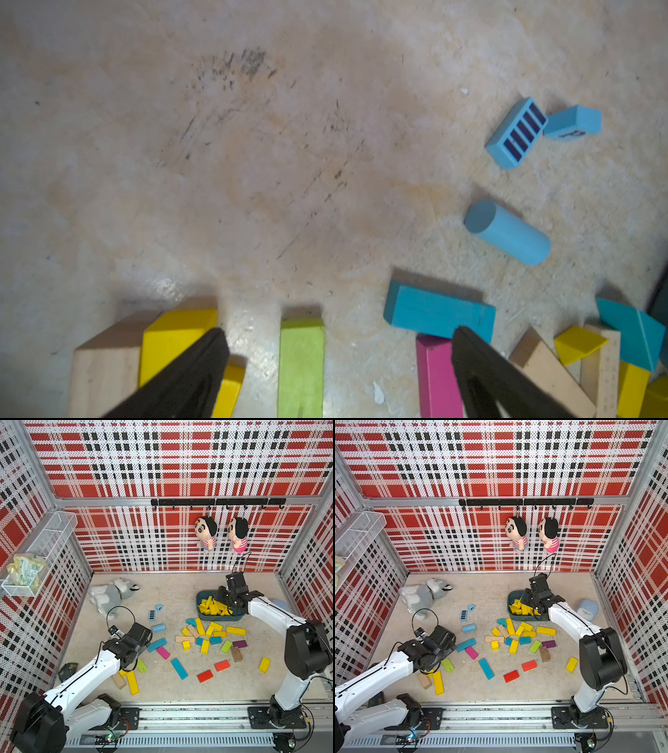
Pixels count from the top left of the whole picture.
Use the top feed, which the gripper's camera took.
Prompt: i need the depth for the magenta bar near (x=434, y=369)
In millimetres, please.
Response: Maybe 175 millimeters.

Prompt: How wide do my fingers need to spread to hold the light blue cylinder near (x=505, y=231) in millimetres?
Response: Probably around 28 millimeters.

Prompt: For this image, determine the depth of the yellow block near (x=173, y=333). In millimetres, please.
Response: The camera is 125 millimeters from the yellow block near (x=173, y=333).

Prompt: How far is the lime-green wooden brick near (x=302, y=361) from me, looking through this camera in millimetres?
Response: It's roughly 154 millimeters from the lens.

